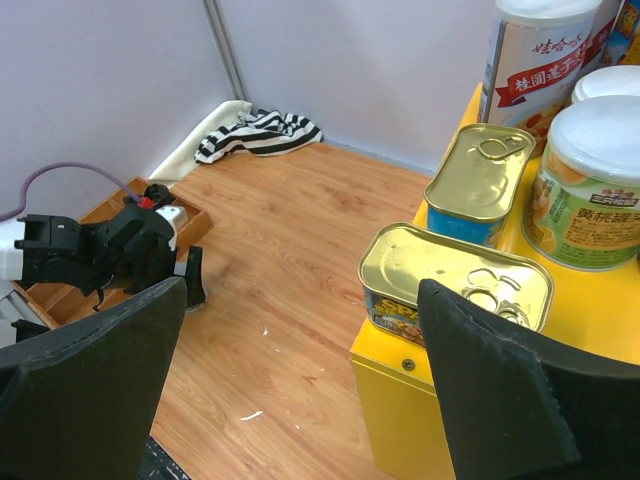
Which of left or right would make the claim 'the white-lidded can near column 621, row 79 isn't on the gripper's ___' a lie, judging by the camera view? right
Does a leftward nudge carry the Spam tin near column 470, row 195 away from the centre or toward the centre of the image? toward the centre
